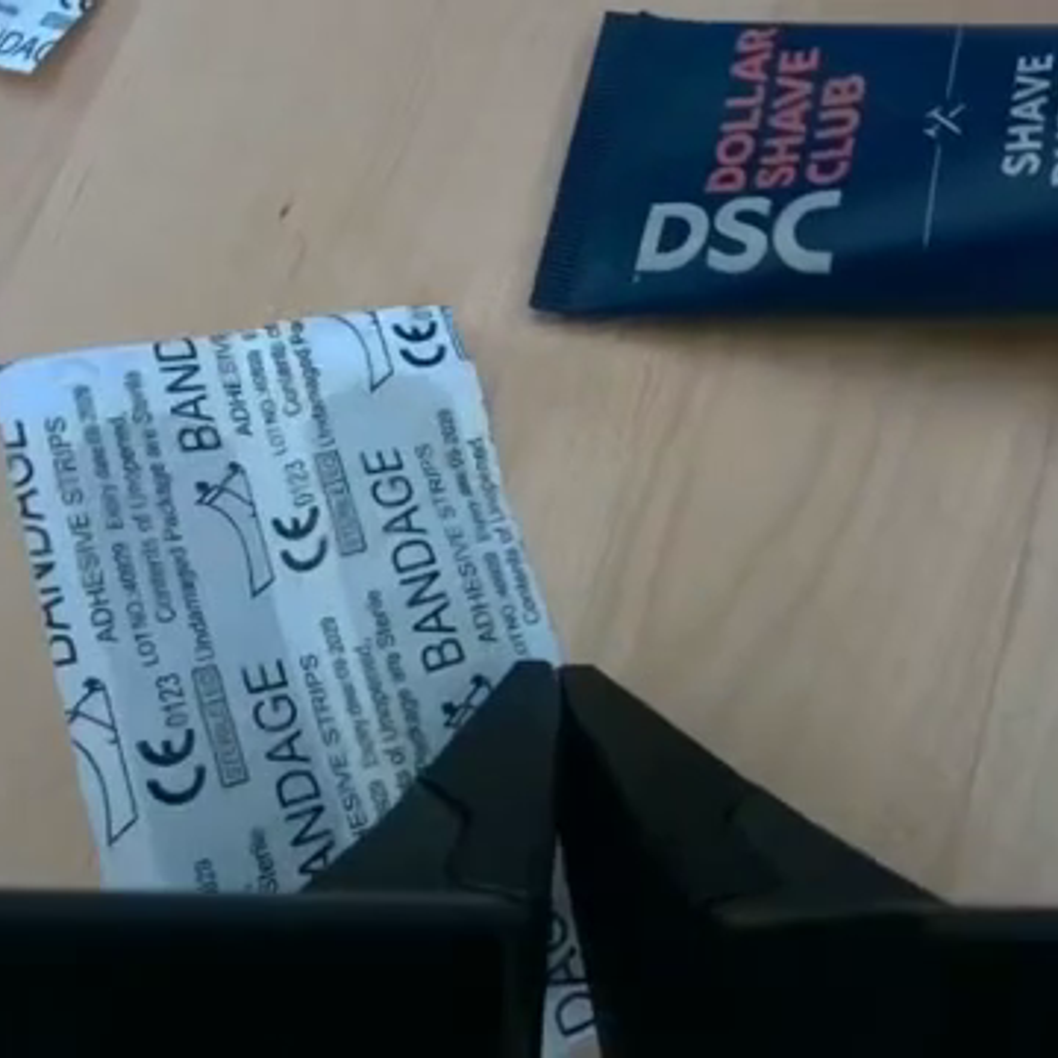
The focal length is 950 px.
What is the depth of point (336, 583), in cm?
11.6
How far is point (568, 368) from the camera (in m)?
0.122
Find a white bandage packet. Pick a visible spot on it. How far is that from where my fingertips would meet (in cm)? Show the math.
Where the fingertips would meet: at (549, 704), depth ≈ 11.0 cm
White bandage packet: at (263, 559), depth ≈ 11.7 cm
Ahead = object depth - fingertip depth = 11.7 - 11.0 = 0.7 cm
Right of the fingertips ≈ -3.4 cm
Down from the fingertips ≈ -1.6 cm
Distance = √(ahead² + right² + down²) = √(0.7² + (-3.4)² + (-1.6)²) = 3.8 cm
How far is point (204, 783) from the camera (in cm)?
11.2
